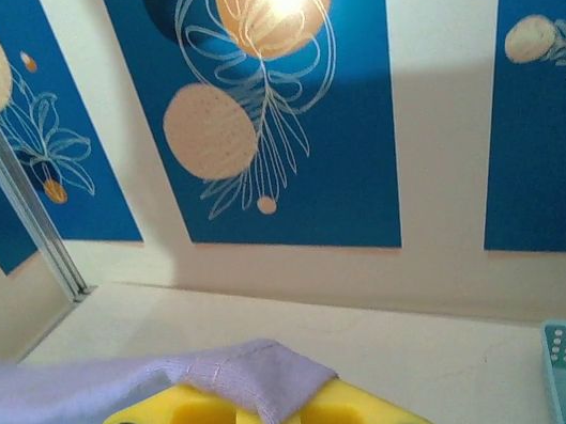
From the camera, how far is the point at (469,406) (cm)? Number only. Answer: 58.3
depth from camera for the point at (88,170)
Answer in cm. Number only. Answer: 84.1
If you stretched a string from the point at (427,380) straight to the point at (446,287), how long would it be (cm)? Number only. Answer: 17.0
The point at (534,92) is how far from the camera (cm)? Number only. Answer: 53.7
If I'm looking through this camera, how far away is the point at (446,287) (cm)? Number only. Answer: 72.7
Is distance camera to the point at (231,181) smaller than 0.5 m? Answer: nope
